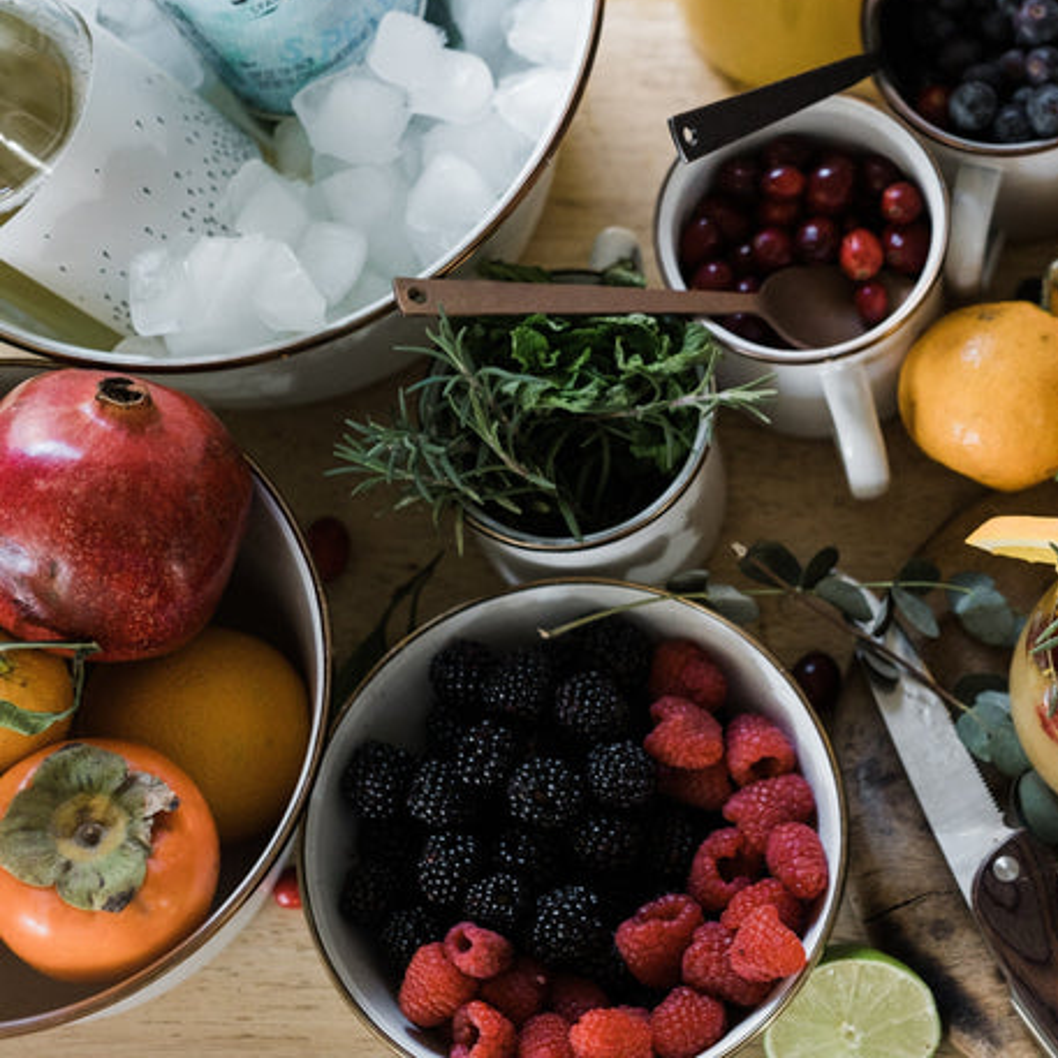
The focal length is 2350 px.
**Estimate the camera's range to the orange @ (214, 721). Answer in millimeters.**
Roughly 710 millimeters.

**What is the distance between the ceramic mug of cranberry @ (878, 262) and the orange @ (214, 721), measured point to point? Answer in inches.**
Around 9.9 inches.

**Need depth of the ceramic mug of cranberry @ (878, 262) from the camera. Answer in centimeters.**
Around 75.9 centimeters.

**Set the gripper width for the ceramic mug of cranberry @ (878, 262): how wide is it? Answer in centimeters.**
roughly 10.2 centimeters

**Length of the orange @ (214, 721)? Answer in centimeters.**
It comes to about 6.9 centimeters.

